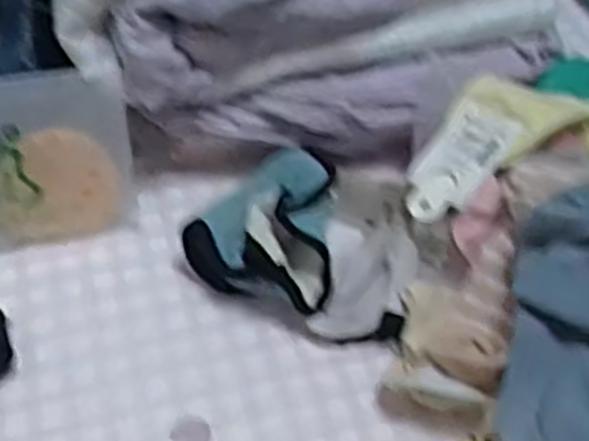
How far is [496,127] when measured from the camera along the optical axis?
576mm

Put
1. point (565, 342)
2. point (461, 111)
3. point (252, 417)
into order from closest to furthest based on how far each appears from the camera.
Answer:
point (565, 342) → point (252, 417) → point (461, 111)

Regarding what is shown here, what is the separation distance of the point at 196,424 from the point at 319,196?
16.9 cm

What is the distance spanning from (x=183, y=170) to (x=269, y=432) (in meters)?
0.240

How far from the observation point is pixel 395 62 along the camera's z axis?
63.9cm

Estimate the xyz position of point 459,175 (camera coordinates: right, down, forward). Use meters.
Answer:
(0.107, -0.029, 0.565)

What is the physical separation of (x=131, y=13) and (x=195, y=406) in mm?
244

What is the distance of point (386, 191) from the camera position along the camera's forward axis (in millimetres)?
609

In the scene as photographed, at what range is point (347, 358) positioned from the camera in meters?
0.558

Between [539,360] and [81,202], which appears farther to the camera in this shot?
[81,202]

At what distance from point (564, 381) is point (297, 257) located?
0.622 ft

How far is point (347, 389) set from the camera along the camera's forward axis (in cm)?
54.4

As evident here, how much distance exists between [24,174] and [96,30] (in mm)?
104

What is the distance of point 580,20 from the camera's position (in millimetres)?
814

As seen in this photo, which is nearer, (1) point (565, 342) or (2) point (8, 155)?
(1) point (565, 342)

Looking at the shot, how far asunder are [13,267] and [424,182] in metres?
0.281

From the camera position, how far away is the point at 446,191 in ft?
1.853

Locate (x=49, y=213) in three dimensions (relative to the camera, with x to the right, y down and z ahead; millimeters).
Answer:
(-165, -4, 594)

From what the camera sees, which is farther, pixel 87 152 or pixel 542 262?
pixel 87 152

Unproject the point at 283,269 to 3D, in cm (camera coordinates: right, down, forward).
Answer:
(-0.7, 3.0, 54.4)

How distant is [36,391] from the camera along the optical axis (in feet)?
1.755

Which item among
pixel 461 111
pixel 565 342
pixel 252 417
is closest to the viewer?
pixel 565 342

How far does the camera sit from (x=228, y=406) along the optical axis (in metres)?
0.531
